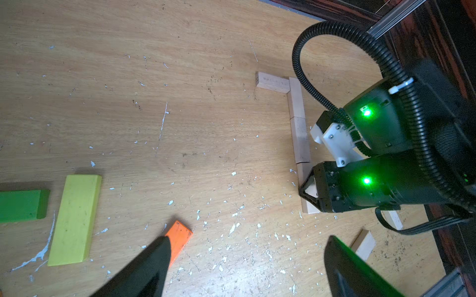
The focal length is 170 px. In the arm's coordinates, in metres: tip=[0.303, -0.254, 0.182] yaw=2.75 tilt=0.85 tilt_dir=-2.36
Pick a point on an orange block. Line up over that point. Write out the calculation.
Orange block: at (178, 237)
Where the gripper would land: (196, 220)
Offset right in the picture ≈ -0.023 m
Offset up in the picture ≈ -0.018 m
Picture right, in the arm's axes = (cos(yaw), sin(yaw)) = (cos(2.75), sin(2.75)) = (-0.924, 0.382)
Picture up, in the arm's axes = (-sin(yaw), cos(yaw)) = (-0.382, -0.924)
Move = offset right × picture right + offset up × picture up = -0.023 × (-0.924, 0.382) + (-0.018) × (-0.382, -0.924) = (0.028, 0.008) m
New position = tip + move = (0.303, -0.254) + (0.028, 0.008) = (0.331, -0.246) m
Distance to move = √(0.028² + 0.008²) = 0.029 m
Lined up before moving (within 0.02 m)? 0.029 ≥ 0.02, so no
